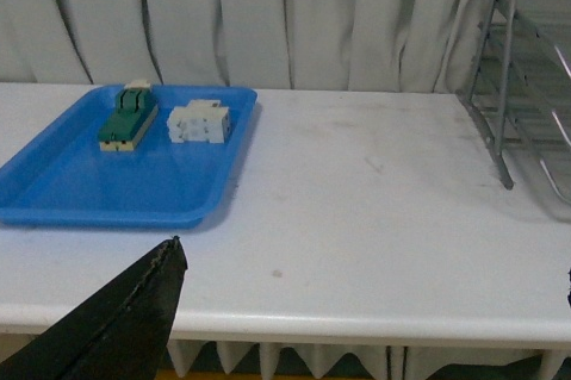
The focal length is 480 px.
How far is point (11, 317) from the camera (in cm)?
40.4
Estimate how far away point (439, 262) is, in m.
0.468
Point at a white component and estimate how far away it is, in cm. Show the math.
Location: (199, 120)
Endpoints: (167, 121), (229, 121)
Size in pixels = 229 - 167 = 62 px
Real size ≈ 8.2 cm
Depth = focal length × real size / size in pixels = 480 × 8.2 / 62 = 63.5 cm
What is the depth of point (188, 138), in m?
0.650
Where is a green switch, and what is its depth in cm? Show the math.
Location: (129, 117)
Endpoints: (112, 110), (146, 129)
Size in pixels = √((146 - 112)² + (129 - 110)²) = 39 px
Real size ≈ 5.7 cm
Depth = focal length × real size / size in pixels = 480 × 5.7 / 39 = 70.2 cm
